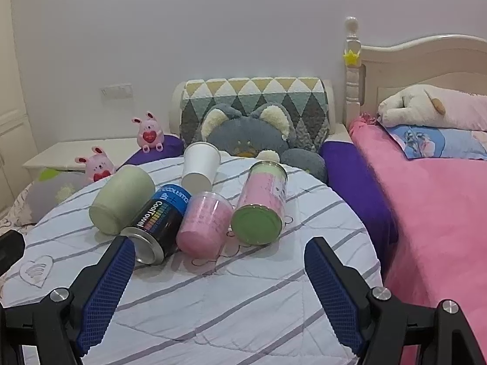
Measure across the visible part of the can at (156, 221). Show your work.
Actual size ≈ 5.8 cm
Endpoints: (141, 208), (175, 238)
Size in pixels = sqrt((175 - 141)^2 + (238 - 208)^2) = 45 px
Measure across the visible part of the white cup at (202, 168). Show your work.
Actual size ≈ 5.9 cm
Endpoints: (183, 167), (216, 170)
Size in pixels = sqrt((216 - 183)^2 + (170 - 167)^2) = 33 px
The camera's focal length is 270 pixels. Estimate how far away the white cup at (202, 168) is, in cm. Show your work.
Distance = focal length * actual size / size in pixels = 270 * 5.9 / 33 = 48.3 cm
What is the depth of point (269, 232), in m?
0.330
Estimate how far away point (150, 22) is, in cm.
122.3
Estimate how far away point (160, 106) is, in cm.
144.2
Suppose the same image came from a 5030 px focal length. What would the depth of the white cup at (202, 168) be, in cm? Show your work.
Distance = focal length * actual size / size in pixels = 5030 * 5.9 / 33 = 899.3 cm
